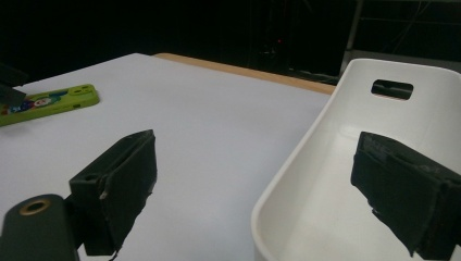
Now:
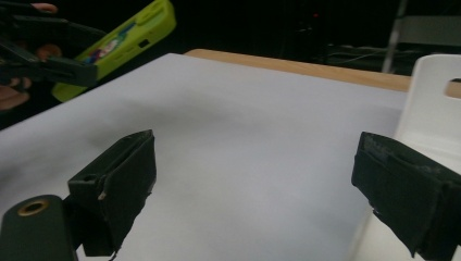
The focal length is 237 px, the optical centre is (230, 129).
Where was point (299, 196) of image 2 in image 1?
[251, 172]
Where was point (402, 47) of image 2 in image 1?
hidden
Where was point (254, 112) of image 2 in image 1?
[216, 106]
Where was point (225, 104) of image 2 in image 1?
[188, 99]
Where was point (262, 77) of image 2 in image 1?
[225, 79]
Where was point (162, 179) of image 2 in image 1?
hidden
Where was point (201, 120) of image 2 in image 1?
[164, 110]
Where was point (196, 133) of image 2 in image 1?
[157, 120]
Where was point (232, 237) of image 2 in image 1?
[186, 205]
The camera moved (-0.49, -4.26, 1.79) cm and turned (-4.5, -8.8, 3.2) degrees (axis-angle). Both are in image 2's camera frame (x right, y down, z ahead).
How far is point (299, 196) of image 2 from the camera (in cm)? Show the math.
Match in image 1: (251, 172)
Lens distortion: small
With the camera's turn undone = (251, 172) rotated by (4.5, 8.8, -3.2) degrees = (290, 152)
Shift in y = 152 − 196 = -44 px
Pixels from centre = 152 − 129 = 23 px
Depth = (focal length × move down − pixels from centre × move ahead) ÷ shift = (237 × (-4.26) − 23 × 1.79) ÷ (-44) = (-1009.62 − 41.17) ÷ (-44) = -1050.79 ÷ (-44) = 23.9 cm
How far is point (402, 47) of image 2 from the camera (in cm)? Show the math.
Match in image 1: hidden, so can't triangulate
Depth ≈ 174.0 cm
